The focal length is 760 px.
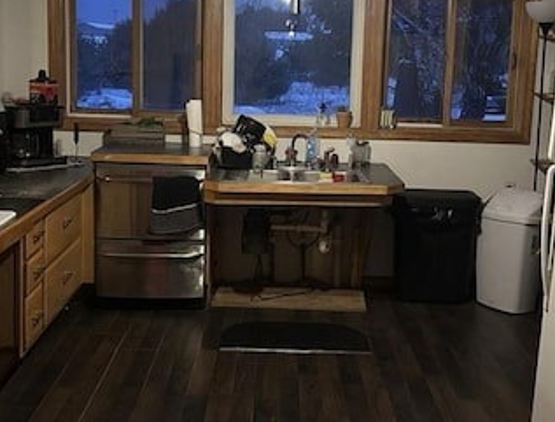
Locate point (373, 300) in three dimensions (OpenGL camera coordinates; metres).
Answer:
(0.59, -0.54, -4.70)

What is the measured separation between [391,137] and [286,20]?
3.25 feet

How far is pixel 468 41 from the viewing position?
4789 mm

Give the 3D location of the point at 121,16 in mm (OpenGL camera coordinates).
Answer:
(-979, 1222, -4748)

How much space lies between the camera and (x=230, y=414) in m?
3.15

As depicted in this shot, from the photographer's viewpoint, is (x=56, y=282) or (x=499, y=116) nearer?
(x=56, y=282)

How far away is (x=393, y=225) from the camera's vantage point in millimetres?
4858

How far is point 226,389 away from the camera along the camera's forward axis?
11.1 ft

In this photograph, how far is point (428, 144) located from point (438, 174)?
0.67 ft

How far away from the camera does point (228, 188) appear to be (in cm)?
408

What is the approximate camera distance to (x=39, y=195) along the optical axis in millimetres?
3597

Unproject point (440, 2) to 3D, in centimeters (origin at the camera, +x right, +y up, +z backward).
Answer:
(102, 130, -473)

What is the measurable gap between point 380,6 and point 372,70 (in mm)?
398

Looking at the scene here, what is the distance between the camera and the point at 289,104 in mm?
4876

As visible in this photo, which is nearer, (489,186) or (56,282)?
(56,282)

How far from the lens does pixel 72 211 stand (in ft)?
13.5

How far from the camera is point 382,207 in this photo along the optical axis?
15.0 ft

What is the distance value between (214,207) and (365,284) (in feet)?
3.55

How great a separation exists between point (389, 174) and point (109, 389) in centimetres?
206

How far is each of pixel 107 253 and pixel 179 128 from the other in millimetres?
966

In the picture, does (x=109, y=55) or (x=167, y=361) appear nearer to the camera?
(x=167, y=361)
